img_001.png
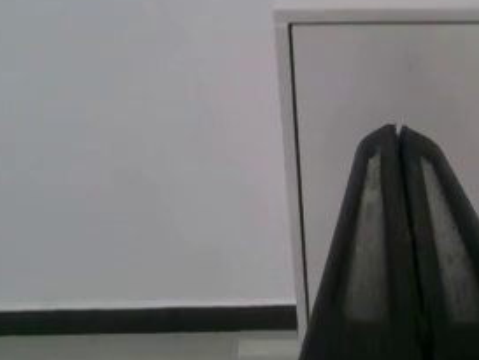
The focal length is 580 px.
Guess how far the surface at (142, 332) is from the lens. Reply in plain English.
Depth: 114.4 centimeters.
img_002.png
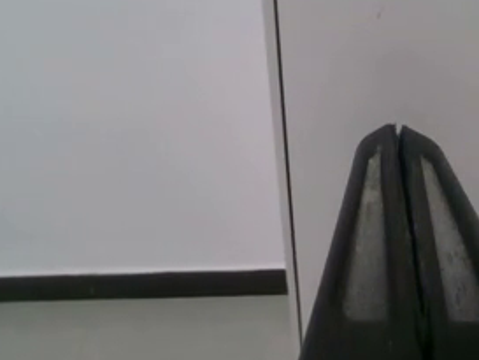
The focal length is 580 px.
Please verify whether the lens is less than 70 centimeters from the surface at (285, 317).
Nope
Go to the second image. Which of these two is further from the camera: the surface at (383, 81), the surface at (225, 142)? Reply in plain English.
The surface at (225, 142) is the more distant one.
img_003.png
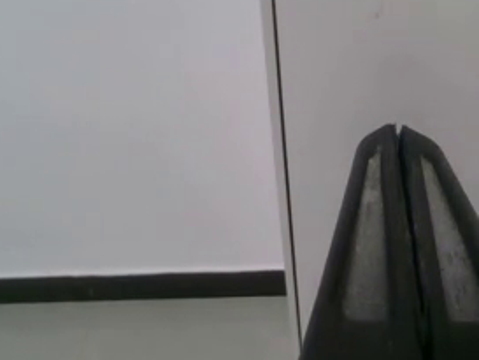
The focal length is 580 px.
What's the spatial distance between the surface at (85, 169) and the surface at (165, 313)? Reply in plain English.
Roughly 34.5 centimeters in a straight line.
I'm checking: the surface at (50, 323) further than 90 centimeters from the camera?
Yep
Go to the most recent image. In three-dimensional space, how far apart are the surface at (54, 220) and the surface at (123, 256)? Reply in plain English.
Roughly 13.9 centimeters.
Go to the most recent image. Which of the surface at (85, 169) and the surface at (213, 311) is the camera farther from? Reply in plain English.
Looks like the surface at (213, 311).
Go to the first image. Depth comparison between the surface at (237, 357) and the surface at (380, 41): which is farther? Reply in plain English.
The surface at (237, 357) is more distant.
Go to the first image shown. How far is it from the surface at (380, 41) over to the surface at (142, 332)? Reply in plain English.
I get 89.1 centimeters.
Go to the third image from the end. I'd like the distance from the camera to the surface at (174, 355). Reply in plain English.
It's about 110.6 centimeters away.
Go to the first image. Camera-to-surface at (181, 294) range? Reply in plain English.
Depth: 107.5 centimeters.
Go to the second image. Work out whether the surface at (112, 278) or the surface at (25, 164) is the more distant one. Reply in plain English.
The surface at (112, 278) is further.
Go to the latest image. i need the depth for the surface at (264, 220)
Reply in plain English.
105.0 centimeters, roughly.
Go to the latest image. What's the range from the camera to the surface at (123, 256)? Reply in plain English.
114.2 centimeters or so.
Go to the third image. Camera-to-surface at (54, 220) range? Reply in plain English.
About 108.8 centimeters from the camera.
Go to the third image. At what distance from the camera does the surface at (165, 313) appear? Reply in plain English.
About 117.8 centimeters.
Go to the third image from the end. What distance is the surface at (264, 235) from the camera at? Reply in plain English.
The depth is 95.7 centimeters.
